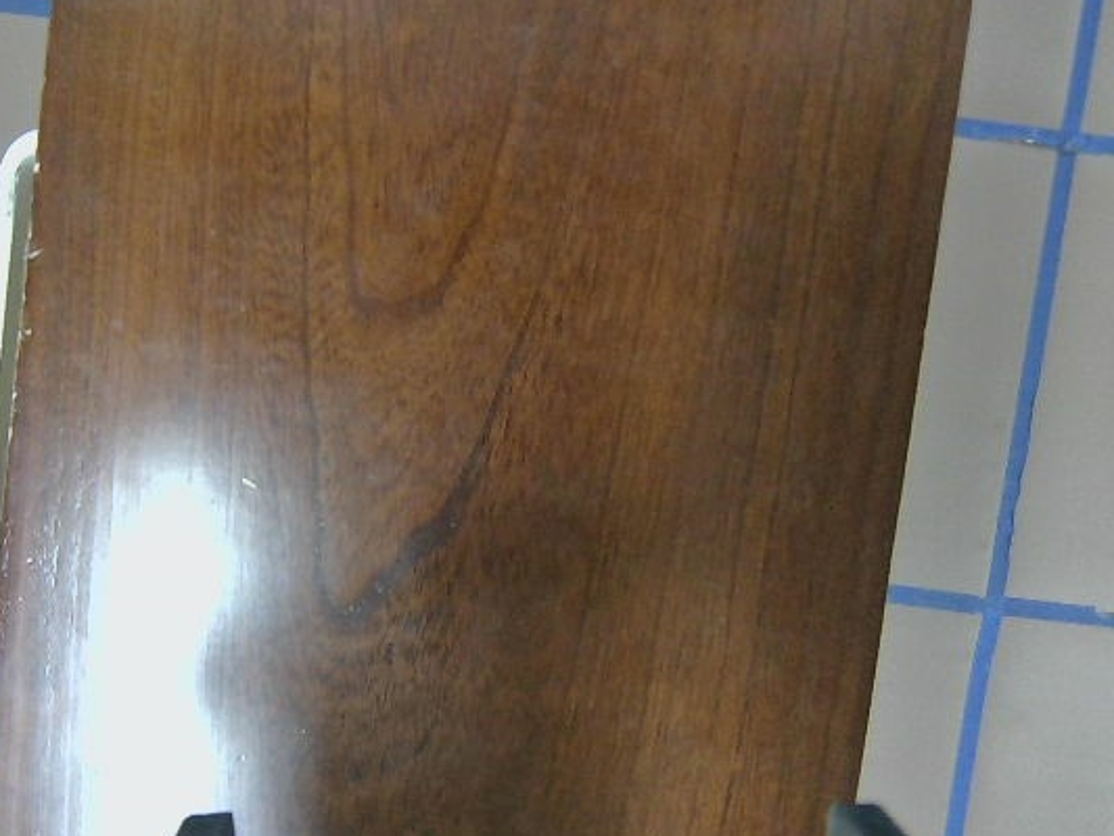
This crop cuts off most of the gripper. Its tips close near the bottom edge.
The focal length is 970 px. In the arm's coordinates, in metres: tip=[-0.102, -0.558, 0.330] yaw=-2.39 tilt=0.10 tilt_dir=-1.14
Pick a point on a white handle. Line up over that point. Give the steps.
White handle: at (7, 222)
Going straight down, the gripper lands at: (483, 671)
Error right in the picture ≈ -0.166 m
Error up in the picture ≈ 0.151 m
Picture right, in the arm's axes = (cos(yaw), sin(yaw)) = (cos(-2.39), sin(-2.39)) = (-0.731, -0.683)
Picture up, in the arm's axes = (-sin(yaw), cos(yaw)) = (0.683, -0.731)
Move = error right × picture right + error up × picture up = -0.166 × (-0.731, -0.683) + 0.151 × (0.683, -0.731) = (0.224, 0.003) m
Target = tip + move = (-0.102, -0.558) + (0.224, 0.003) = (0.122, -0.555) m
Length of the move = √(0.224² + 0.003²) = 0.224 m
Lined up before moving (within 0.02 m)? 0.224 ≥ 0.02, so no
